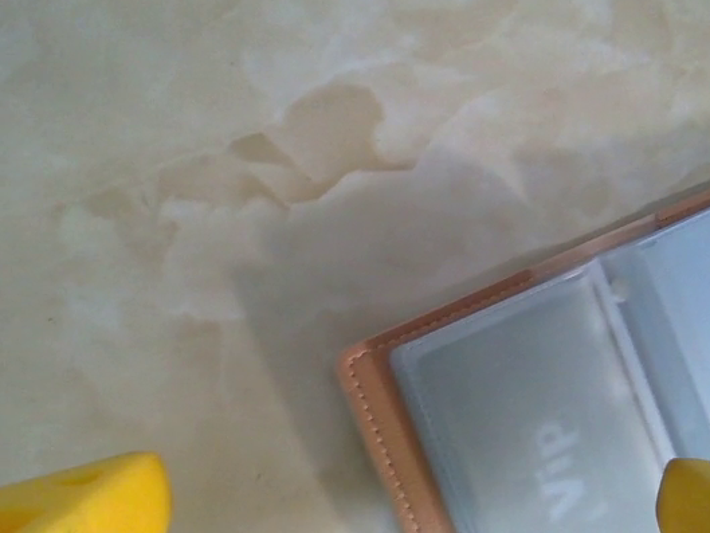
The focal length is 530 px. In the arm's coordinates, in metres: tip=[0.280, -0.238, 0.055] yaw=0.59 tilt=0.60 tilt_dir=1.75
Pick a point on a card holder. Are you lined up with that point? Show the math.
Card holder: pixel (524, 412)
Spot straight below the gripper: (370, 439)
Gap right in the image ≈ 0.038 m
Gap up in the image ≈ 0.007 m
Image right, in the arm's axes = (cos(yaw), sin(yaw)) = (cos(0.59), sin(0.59)) = (0.831, 0.556)
Image up, in the arm's axes = (-sin(yaw), cos(yaw)) = (-0.556, 0.831)
Move = gap right * image right + gap up * image up = 0.038 * (0.831, 0.556) + 0.007 * (-0.556, 0.831) = (0.028, 0.027) m
New position = tip + move = (0.280, -0.238) + (0.028, 0.027) = (0.308, -0.211) m
Length of the move = sqrt(0.028^2 + 0.027^2) = 0.039 m
Lined up (within 0.02 m)? 0.039 >= 0.02, so no
